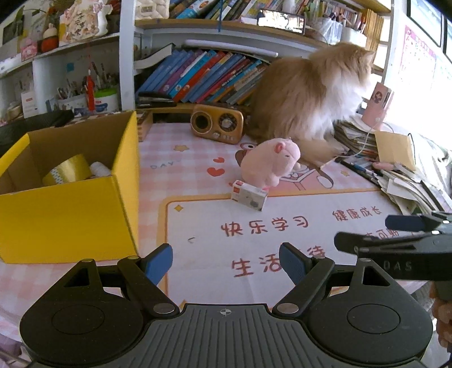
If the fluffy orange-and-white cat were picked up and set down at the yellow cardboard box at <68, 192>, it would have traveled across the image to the left.
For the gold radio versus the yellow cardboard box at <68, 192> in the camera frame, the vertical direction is up.
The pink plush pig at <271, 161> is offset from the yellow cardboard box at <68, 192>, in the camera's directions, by 21.0 cm right, 4.9 cm up and 16.6 cm forward.
